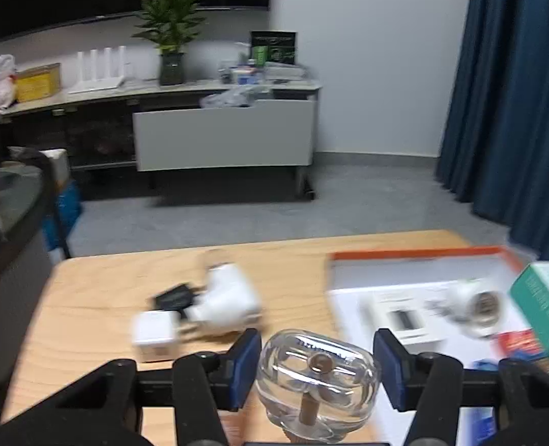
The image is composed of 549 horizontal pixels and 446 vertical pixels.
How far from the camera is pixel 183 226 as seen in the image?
1.319 metres

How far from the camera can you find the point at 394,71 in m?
1.638

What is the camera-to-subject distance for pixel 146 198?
150.5 cm

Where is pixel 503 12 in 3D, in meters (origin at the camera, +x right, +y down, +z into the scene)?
(0.902, -0.897, 1.169)

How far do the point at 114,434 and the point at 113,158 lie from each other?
148.0 centimetres

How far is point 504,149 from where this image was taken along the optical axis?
4.282 feet

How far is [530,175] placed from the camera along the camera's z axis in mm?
1184

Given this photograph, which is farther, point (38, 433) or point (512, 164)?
point (512, 164)

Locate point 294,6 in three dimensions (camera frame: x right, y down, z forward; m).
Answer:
(0.061, -0.946, 1.463)

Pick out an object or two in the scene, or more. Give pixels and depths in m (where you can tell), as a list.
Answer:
- small clear bottle (317,386)
- wooden table (90,310): 0.378 m

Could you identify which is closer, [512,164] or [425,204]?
[512,164]

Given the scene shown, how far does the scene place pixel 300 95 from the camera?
4.345ft

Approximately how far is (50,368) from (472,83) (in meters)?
1.764

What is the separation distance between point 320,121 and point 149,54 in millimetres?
857

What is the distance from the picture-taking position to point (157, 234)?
126.6 cm

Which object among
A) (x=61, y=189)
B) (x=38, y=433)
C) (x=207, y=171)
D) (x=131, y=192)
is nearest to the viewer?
(x=38, y=433)

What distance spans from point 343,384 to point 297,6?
168.0cm

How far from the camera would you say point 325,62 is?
5.269 feet
